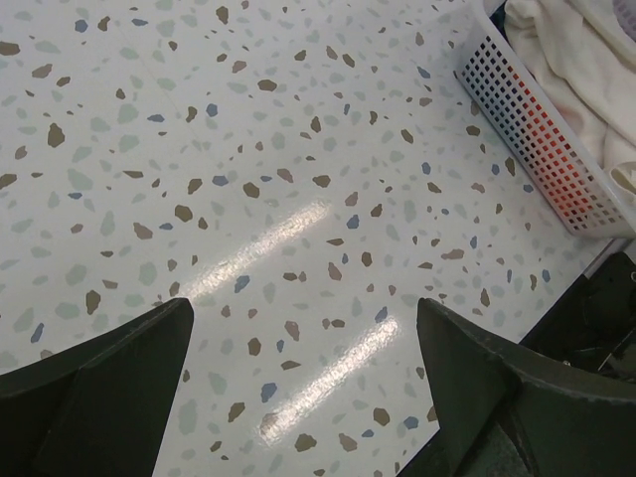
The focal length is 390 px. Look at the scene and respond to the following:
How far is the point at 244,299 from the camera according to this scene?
36.9 centimetres

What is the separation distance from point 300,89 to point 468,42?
0.689 feet

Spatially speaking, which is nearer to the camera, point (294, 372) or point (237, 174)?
point (294, 372)

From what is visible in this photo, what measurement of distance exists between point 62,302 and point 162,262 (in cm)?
8.6

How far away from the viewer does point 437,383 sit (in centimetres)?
12.2

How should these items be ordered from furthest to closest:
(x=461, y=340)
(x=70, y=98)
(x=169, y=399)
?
(x=70, y=98), (x=169, y=399), (x=461, y=340)

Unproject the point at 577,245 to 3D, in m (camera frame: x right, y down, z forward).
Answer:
(0.326, 0.005, 0.494)

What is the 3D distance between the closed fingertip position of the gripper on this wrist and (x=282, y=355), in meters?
0.233

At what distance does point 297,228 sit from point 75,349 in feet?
1.026

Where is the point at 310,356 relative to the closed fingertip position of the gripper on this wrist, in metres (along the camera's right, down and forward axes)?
(-0.005, 0.085, 0.223)

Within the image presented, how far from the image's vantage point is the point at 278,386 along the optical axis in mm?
356

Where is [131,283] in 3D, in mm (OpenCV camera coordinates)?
(-173, 38, 346)

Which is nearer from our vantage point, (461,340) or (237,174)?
(461,340)

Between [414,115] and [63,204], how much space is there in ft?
1.291

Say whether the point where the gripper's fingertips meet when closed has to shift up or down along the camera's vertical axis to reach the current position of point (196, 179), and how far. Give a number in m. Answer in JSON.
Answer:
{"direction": "up", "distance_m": 0.087}

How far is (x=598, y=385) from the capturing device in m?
0.072

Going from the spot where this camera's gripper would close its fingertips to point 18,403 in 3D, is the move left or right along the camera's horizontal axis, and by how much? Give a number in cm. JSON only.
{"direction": "left", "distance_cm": 4.2}

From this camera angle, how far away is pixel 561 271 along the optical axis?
47.6 cm

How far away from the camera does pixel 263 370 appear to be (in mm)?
357

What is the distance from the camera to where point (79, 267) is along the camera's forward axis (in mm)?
338

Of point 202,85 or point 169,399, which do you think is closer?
point 169,399

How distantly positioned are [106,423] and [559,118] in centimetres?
46.1

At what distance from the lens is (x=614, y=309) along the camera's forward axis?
0.418 m

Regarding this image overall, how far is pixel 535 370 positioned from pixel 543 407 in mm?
17

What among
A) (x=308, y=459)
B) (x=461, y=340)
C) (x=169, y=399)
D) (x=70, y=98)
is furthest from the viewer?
(x=70, y=98)

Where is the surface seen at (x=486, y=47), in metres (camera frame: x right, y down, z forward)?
(0.183, -0.220, 0.434)

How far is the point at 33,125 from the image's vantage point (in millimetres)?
359
